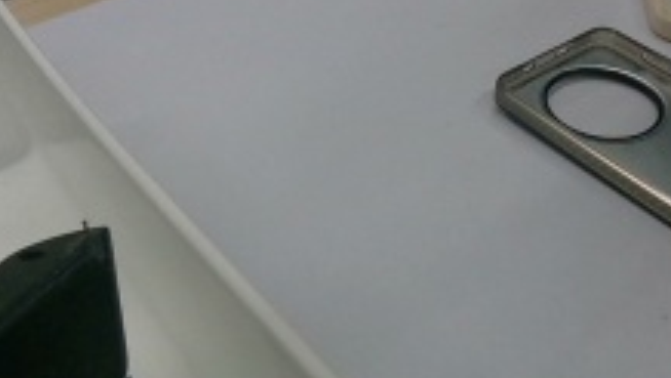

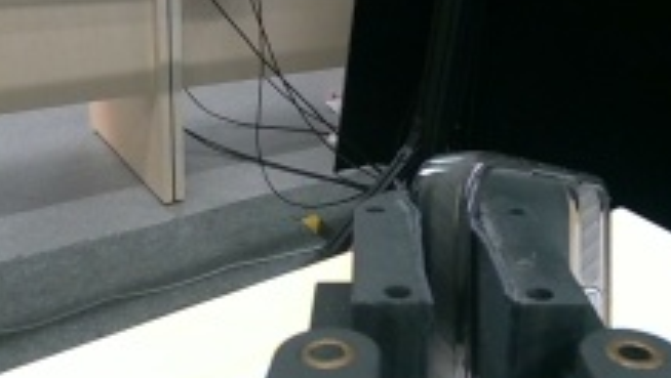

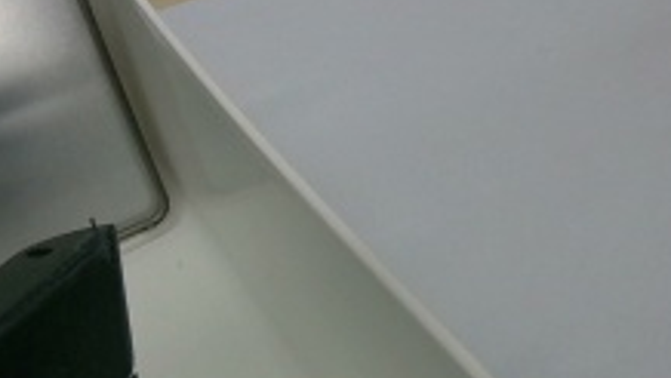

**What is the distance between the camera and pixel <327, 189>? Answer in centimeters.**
29.1 centimetres.

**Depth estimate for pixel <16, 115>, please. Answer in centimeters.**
24.7 centimetres.

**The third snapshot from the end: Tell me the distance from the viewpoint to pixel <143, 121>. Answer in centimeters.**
32.3 centimetres.

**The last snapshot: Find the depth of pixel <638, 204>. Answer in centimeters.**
27.3 centimetres.

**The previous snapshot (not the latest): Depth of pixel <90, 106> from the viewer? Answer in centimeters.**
220.3 centimetres.

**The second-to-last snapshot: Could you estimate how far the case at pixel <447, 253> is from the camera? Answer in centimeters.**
10.6 centimetres.

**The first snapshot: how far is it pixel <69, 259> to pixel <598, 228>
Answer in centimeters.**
21.2 centimetres.

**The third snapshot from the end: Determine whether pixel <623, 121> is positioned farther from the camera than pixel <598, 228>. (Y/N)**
Y.

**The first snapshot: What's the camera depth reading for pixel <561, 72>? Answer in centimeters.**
32.0 centimetres.

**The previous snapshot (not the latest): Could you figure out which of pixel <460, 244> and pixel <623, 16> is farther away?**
Pixel <623, 16>.

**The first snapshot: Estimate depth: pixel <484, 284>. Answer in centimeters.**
23.3 centimetres.

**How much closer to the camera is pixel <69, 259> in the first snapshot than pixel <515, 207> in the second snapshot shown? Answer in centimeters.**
2.7 centimetres.

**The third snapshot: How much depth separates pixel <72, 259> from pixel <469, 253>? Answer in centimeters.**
17.5 centimetres.

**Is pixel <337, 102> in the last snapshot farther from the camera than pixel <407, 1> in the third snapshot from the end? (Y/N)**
N.

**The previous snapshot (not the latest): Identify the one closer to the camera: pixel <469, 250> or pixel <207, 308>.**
Pixel <469, 250>.

